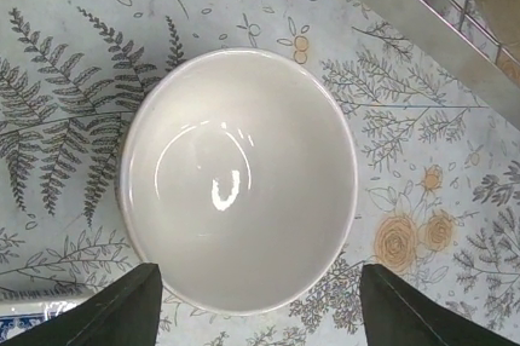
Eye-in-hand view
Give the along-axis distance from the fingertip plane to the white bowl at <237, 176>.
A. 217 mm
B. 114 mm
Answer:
B.
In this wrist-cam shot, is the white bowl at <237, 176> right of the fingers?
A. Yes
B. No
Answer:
B.
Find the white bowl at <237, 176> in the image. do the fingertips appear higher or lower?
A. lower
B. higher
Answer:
A.
